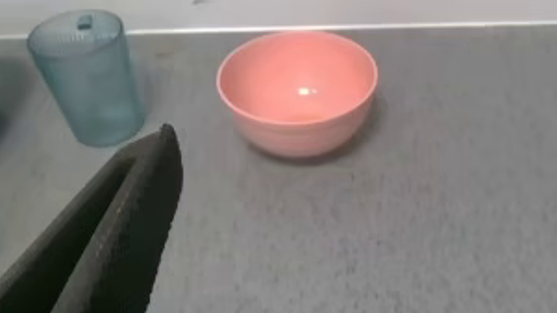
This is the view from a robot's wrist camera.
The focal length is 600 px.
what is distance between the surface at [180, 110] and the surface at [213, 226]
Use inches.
6.9

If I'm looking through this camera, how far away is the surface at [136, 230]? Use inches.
4.0

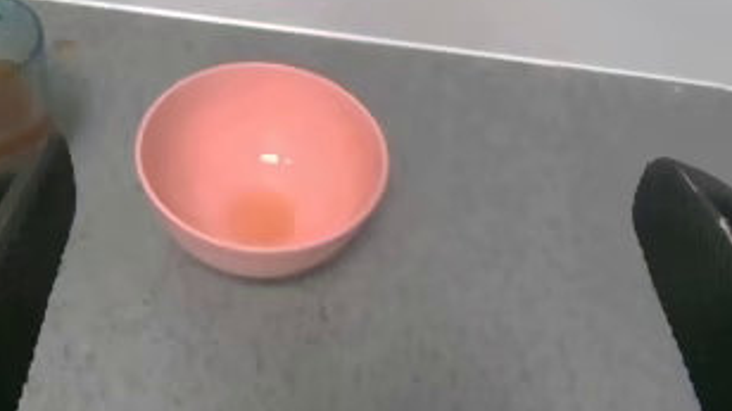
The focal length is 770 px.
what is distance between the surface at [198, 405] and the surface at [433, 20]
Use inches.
14.3

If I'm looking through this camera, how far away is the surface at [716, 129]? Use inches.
25.0

